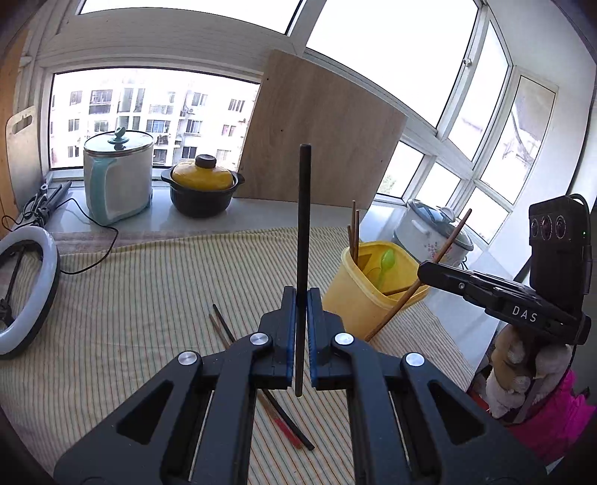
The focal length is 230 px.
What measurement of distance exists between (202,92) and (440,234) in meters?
0.762

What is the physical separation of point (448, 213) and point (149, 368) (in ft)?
2.699

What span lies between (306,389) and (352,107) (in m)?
0.699

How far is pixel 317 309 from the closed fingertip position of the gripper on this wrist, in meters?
0.033

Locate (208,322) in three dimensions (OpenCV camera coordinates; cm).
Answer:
(-13.0, 12.3, 29.2)

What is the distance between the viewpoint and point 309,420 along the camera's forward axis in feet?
0.723

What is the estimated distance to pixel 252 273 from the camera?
40.2 centimetres

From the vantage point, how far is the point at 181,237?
40.5 centimetres

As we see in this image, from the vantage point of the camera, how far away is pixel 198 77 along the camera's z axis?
0.452m

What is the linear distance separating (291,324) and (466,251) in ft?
2.332

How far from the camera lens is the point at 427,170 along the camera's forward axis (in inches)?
41.83

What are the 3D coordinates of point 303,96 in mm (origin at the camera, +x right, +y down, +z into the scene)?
(10, -364, 522)

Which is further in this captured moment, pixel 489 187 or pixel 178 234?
pixel 489 187

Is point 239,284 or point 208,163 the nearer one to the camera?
point 239,284

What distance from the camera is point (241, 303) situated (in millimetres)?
341

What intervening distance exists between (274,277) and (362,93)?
0.587 meters

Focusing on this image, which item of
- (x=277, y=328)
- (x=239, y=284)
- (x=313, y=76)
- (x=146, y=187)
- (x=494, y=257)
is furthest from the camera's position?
(x=494, y=257)

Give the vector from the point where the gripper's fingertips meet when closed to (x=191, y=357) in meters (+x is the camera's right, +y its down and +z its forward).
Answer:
(-0.037, 0.007, -0.065)

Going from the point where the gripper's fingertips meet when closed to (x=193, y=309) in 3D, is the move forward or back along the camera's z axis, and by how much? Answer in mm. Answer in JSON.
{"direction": "forward", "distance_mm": 168}

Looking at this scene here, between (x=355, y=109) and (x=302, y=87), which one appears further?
(x=355, y=109)

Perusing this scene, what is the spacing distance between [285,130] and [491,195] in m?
1.681

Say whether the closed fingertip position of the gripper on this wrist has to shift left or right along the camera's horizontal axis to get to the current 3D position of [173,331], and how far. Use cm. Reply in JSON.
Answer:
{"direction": "left", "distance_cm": 17.0}

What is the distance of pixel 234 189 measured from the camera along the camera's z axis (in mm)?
492

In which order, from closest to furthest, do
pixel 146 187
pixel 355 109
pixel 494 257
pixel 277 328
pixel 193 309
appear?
pixel 277 328 → pixel 193 309 → pixel 146 187 → pixel 355 109 → pixel 494 257

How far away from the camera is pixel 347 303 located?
290 millimetres

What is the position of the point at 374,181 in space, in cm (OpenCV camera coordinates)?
(28.5, -20.8, 83.0)

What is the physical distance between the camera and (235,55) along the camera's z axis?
40.4 centimetres
